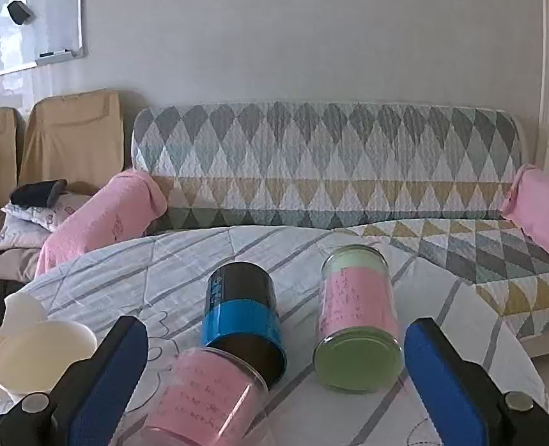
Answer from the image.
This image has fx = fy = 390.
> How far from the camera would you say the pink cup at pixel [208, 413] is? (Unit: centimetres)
Seen from the camera, the pink cup at pixel [208, 413] lies at a depth of 20.5 centimetres.
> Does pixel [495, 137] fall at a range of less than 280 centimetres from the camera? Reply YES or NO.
YES
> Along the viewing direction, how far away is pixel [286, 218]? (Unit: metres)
The estimated depth of pixel [286, 218] from the camera is 1.389 metres.
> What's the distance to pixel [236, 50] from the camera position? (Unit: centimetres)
In camera coordinates, pixel [236, 50] has a depth of 141.4 centimetres.
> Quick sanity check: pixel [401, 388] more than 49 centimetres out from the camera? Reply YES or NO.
NO
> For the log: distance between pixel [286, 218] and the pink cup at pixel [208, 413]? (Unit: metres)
Pixel [286, 218] and the pink cup at pixel [208, 413] are 1.193 metres apart.
